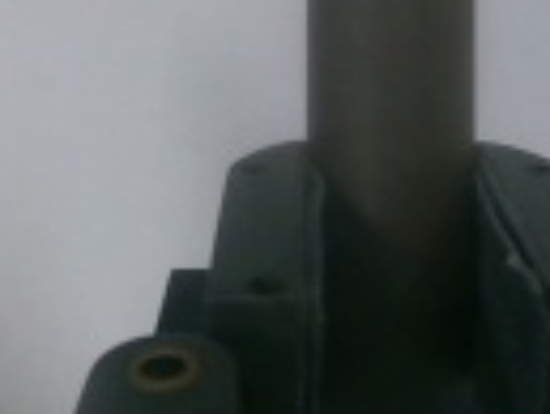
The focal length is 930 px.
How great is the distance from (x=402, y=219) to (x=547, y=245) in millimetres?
13

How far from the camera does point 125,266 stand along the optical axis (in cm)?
21.8

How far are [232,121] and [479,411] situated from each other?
154 mm

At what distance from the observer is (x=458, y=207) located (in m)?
0.083

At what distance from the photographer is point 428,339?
8.6 cm

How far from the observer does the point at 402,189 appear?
8.1 cm

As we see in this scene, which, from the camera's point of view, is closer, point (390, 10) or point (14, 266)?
point (390, 10)

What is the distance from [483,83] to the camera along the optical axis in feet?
0.733

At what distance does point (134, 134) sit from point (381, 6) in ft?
0.537

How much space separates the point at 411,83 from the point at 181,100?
165 millimetres

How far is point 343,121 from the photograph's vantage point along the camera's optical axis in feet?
0.268

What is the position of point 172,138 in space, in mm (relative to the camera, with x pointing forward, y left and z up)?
(234, 25, 17)

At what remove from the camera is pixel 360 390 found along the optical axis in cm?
8.7

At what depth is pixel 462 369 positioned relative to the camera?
0.087 meters

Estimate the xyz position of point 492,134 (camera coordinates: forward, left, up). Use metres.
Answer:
(0.216, -0.051, 0.017)

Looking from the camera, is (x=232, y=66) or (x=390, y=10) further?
(x=232, y=66)

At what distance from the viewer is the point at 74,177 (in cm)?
23.4

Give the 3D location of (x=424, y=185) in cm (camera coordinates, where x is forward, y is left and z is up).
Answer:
(8.1, -1.3, 0.2)

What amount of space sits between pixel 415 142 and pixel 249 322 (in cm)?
2.2
